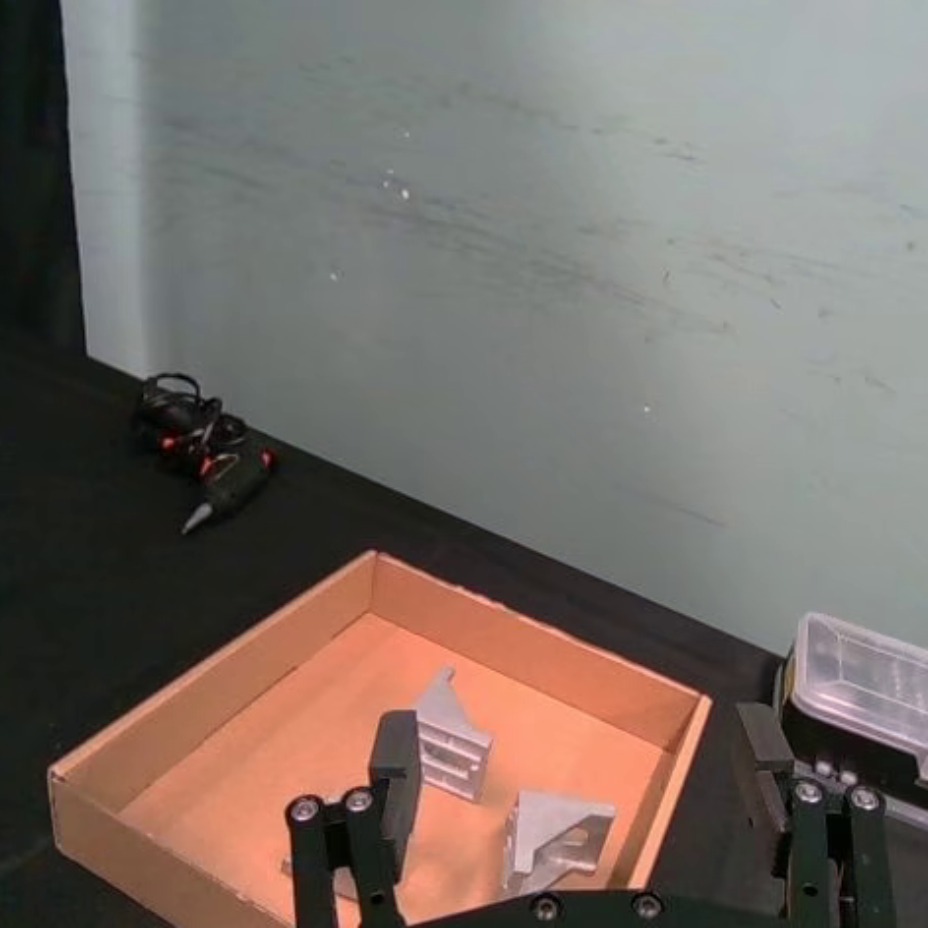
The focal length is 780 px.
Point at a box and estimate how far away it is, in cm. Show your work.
Location: (168, 805)
Endpoints: (50, 793), (686, 690)
Size in pixels = √((686 − 50)² + (793 − 690)²) = 644 px
Actual size ≈ 27.7 cm
Distance = focal length × actual size / size in pixels = 780 × 27.7 / 644 = 33.5 cm
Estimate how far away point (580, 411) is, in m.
0.813
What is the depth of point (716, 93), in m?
0.664
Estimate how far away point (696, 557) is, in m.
0.804
